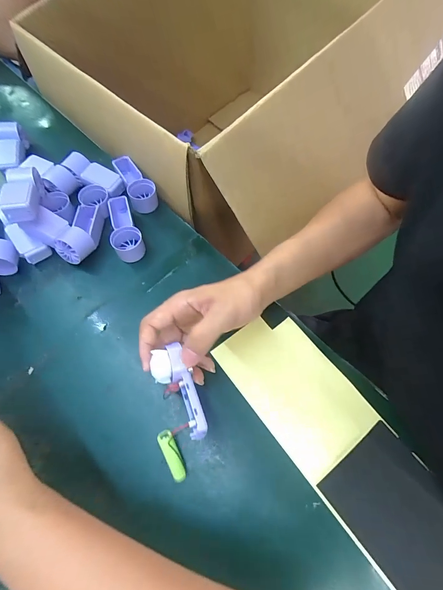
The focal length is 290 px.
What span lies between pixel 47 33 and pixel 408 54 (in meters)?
0.741

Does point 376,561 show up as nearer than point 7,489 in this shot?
No

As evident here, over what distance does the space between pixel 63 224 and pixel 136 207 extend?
0.337 feet

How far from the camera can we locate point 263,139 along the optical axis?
0.376m

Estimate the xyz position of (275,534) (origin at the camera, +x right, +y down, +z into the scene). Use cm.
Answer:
(5.2, 23.3, 28.5)

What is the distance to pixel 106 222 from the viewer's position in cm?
43.2

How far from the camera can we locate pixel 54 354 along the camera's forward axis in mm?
351

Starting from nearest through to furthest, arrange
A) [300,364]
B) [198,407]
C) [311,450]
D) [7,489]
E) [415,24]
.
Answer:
[7,489] < [198,407] < [311,450] < [300,364] < [415,24]

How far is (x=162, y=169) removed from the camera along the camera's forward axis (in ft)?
1.347

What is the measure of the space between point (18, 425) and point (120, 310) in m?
0.159

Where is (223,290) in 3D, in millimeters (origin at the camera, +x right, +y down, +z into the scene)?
(2, -4, 292)

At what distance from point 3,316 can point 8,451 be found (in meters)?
0.242

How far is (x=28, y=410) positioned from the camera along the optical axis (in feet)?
1.042

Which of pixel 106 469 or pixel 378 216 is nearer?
pixel 106 469

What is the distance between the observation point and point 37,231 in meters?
0.369

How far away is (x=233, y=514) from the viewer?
29.2 centimetres

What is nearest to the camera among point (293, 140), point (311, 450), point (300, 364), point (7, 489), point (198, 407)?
point (7, 489)

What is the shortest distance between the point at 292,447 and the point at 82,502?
0.219 m

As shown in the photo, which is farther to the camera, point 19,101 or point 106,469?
point 19,101

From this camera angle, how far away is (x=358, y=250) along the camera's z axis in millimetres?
383

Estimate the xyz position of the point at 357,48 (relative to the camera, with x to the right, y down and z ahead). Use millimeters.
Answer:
(253, -458, 543)

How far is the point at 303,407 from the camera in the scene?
34.5 cm

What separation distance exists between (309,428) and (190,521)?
0.509 ft
